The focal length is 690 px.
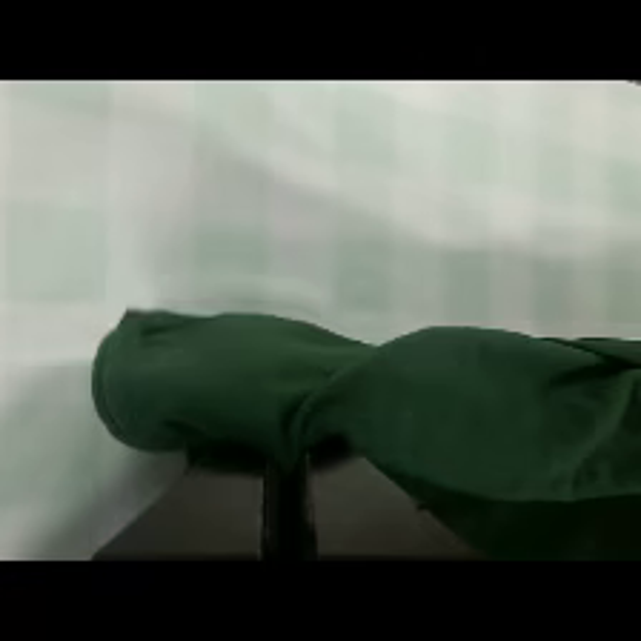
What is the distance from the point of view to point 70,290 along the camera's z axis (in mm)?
280

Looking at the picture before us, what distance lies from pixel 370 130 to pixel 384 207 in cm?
4.2

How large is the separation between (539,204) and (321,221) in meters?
0.166

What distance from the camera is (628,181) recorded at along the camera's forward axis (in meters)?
0.479

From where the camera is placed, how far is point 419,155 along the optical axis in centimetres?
38.4

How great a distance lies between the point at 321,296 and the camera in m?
0.346

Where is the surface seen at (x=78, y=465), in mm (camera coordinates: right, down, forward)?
(-90, 55, 281)

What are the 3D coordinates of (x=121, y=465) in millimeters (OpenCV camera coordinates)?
(-75, 57, 291)

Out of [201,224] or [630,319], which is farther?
[630,319]

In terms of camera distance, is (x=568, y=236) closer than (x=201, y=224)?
No

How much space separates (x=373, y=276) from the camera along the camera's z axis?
14.30 inches

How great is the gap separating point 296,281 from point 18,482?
0.153 m

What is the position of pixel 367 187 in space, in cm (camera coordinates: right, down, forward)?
(3.7, -7.6, 36.5)

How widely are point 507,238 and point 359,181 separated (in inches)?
4.44

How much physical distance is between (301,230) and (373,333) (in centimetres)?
6.7

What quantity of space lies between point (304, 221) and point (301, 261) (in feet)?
0.067

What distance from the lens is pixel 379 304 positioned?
365 millimetres

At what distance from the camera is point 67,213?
28.0cm

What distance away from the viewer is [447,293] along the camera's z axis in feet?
1.284

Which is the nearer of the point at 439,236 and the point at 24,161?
the point at 24,161

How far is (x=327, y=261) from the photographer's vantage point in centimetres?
34.8
